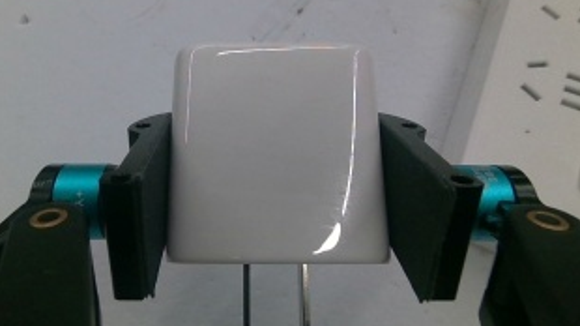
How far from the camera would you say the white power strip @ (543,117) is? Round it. Close to 0.15m.
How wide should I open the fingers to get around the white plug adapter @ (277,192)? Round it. Just about 0.04m.
